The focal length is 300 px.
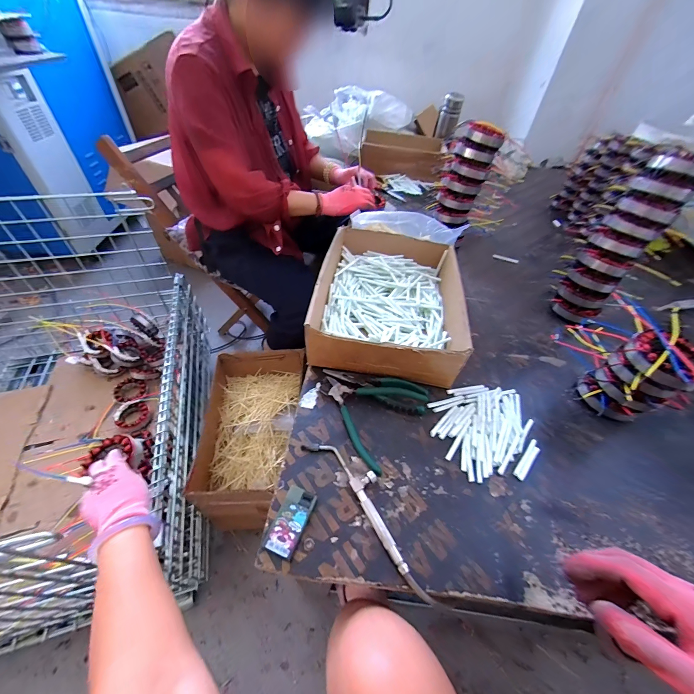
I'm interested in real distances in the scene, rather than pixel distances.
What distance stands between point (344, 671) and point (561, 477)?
339 millimetres

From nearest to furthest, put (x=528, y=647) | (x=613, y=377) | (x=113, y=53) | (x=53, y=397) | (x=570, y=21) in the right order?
(x=613, y=377) → (x=528, y=647) → (x=53, y=397) → (x=570, y=21) → (x=113, y=53)

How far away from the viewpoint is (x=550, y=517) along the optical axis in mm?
367

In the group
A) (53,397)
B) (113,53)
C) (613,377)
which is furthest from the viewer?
(113,53)

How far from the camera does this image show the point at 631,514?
378 millimetres

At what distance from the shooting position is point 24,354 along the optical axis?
3.177 ft

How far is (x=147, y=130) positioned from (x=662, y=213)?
230.4 cm

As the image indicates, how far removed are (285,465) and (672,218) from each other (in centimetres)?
71.0

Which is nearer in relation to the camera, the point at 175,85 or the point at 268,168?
the point at 175,85

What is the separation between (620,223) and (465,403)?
42.6cm

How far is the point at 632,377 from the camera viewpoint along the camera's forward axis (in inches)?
16.22

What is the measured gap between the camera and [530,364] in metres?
0.533

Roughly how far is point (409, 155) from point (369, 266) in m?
0.664

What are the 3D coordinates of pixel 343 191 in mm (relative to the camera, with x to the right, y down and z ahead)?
(-8, -396, 765)

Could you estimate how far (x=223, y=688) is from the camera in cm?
62.5

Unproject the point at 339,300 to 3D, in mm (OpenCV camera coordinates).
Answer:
(-14, -85, 547)

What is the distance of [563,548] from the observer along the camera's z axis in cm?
34.4

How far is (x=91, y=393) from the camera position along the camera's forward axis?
0.898m

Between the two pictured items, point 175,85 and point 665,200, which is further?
point 175,85

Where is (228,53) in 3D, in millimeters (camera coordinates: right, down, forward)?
(-245, -606, 623)

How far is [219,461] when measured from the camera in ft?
2.395

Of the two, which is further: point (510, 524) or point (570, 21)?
point (570, 21)

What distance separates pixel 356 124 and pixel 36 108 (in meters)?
1.195
